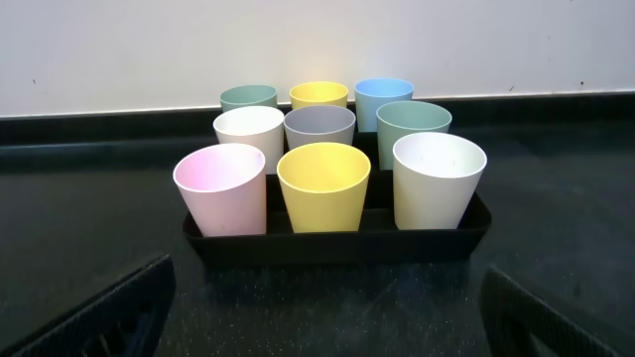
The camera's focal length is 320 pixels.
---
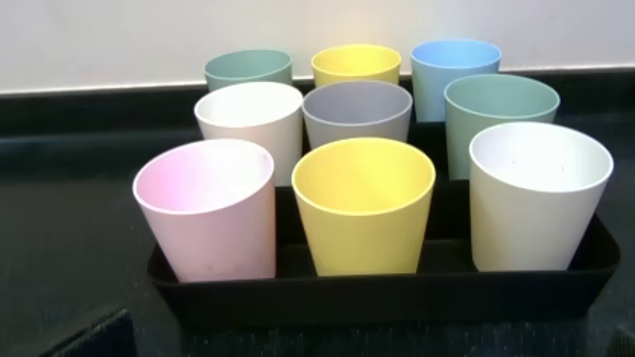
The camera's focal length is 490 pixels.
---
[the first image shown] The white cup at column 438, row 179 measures 6.4 centimeters across.
